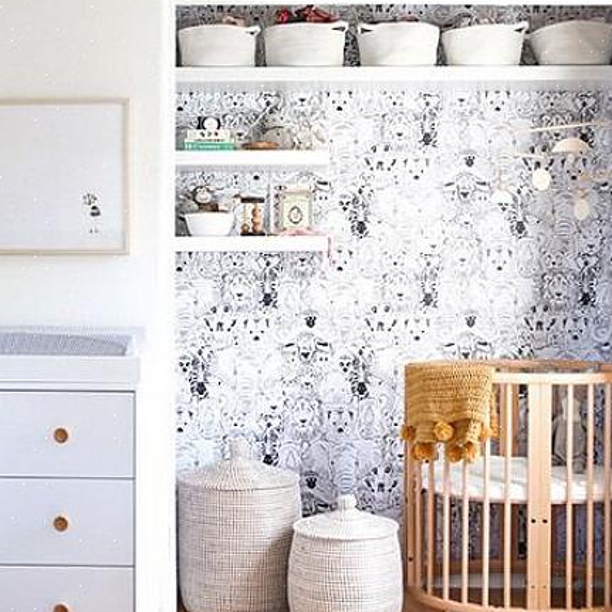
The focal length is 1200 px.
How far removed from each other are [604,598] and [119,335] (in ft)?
6.04

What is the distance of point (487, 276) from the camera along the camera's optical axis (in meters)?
4.55

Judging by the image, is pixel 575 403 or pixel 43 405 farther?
pixel 575 403

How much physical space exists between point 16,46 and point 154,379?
43.6 inches

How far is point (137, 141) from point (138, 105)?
0.36 ft

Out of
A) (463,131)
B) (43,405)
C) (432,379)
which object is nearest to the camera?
(43,405)

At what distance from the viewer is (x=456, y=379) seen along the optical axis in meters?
3.72

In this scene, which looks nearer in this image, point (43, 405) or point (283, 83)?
point (43, 405)

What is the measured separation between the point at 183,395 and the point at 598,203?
1.71 m

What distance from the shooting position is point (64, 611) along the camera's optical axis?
3175mm

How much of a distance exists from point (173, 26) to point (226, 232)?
85 centimetres

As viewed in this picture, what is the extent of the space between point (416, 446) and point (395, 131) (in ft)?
4.26

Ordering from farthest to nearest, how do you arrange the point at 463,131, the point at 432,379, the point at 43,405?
the point at 463,131
the point at 432,379
the point at 43,405

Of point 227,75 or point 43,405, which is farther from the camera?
point 227,75

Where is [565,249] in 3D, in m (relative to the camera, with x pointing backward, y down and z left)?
(-4.54, -0.21, -0.98)

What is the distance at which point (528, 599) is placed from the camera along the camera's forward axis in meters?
3.82

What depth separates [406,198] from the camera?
14.9ft

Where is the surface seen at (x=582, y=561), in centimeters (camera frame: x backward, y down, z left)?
(-450, 94, -102)

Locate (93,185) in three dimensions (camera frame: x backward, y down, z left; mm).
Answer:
(-3630, -367, 648)

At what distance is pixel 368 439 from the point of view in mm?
4575

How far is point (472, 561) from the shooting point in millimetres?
4478

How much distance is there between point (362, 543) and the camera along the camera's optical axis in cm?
387

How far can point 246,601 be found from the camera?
4039mm
